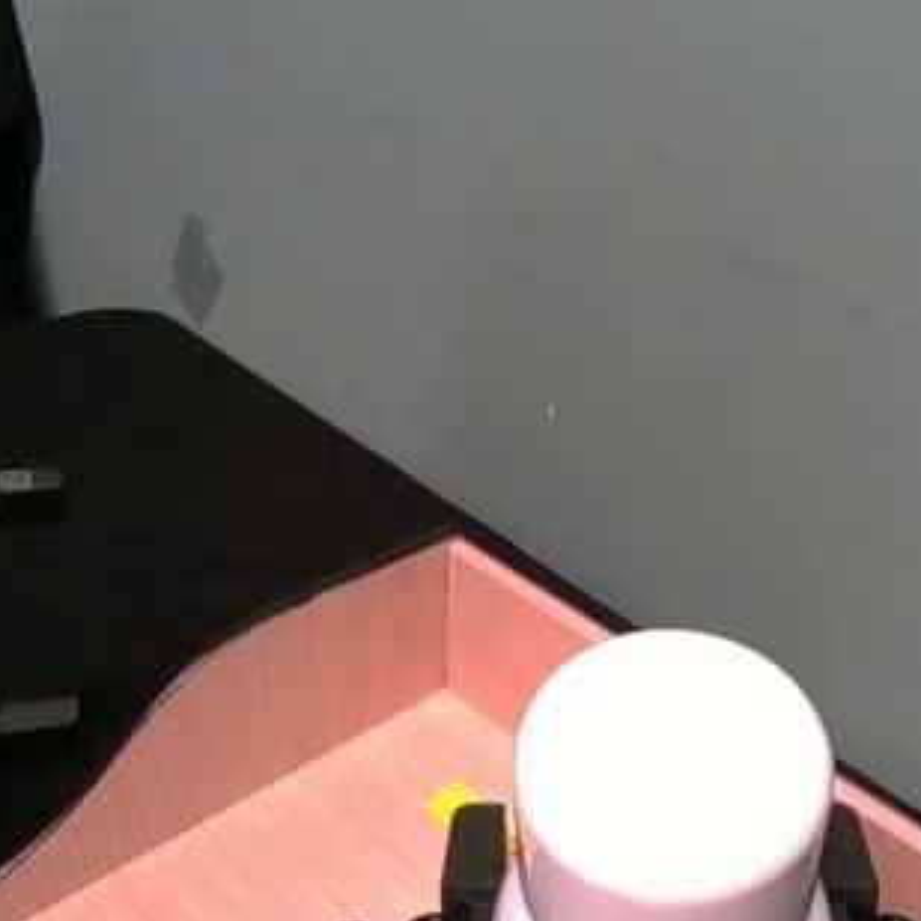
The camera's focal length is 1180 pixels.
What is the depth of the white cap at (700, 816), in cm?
11.9
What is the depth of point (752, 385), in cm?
46.0
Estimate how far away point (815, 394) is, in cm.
43.8
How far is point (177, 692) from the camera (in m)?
0.29
